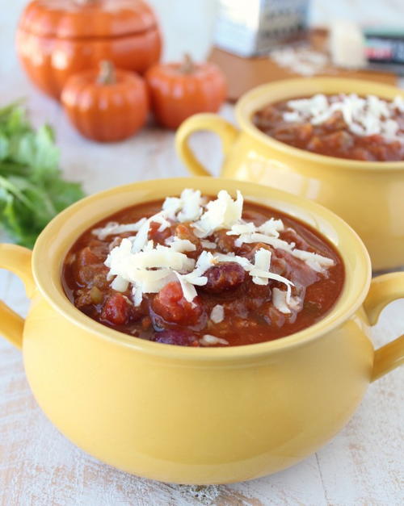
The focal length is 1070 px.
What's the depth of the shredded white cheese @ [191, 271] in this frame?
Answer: The shredded white cheese @ [191, 271] sits about 15.7 inches away.
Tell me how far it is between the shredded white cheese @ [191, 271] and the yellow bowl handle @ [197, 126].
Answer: Around 7.0 inches.
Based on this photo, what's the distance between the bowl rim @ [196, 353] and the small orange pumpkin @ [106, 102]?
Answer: Approximately 13.7 inches.
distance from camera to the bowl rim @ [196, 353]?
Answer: It's 14.1 inches away.
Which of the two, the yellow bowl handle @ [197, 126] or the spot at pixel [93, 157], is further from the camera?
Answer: The spot at pixel [93, 157] is farther.
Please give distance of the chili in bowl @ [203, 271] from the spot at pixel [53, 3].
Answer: My estimate is 16.4 inches.
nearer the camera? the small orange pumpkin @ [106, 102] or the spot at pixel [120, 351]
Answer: I'd say the spot at pixel [120, 351].
